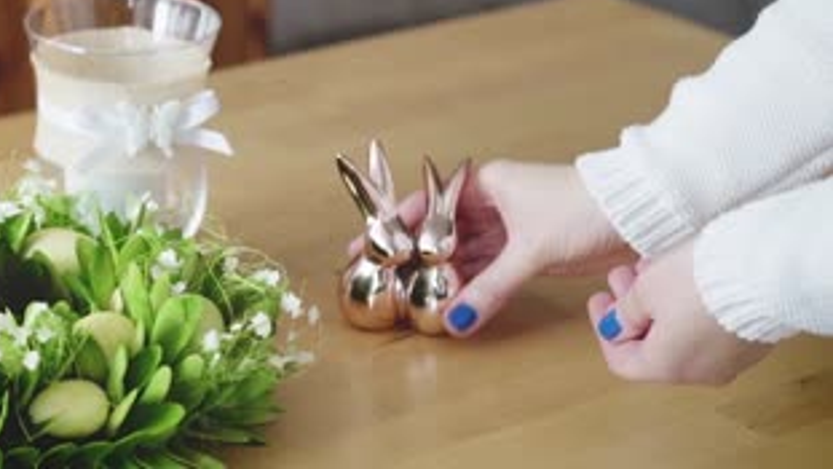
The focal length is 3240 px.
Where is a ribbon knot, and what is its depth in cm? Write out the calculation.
Position in the image: (143, 127)
Endpoints: (46, 119), (223, 135)
Apparent span = √((223 − 46)² + (135 − 119)²) = 178 px
Actual span ≈ 10.8 cm
Depth = focal length × actual span / apparent span = 3240 × 10.8 / 178 = 196.6 cm
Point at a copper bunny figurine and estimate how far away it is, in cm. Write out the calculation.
Position in the image: (397, 250)
Endpoints: (381, 146), (397, 325)
Apparent span = √((397 − 381)² + (325 − 146)²) = 180 px
Actual span ≈ 10.8 cm
Depth = focal length × actual span / apparent span = 3240 × 10.8 / 180 = 194.4 cm
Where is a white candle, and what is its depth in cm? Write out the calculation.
Position in the image: (105, 87)
Endpoints: (87, 188), (135, 28)
Apparent span = √((135 − 87)² + (188 − 28)²) = 167 px
Actual span ≈ 10.4 cm
Depth = focal length × actual span / apparent span = 3240 × 10.4 / 167 = 201.8 cm
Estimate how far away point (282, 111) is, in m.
2.286
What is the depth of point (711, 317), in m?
1.841
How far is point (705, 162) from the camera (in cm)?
197.3
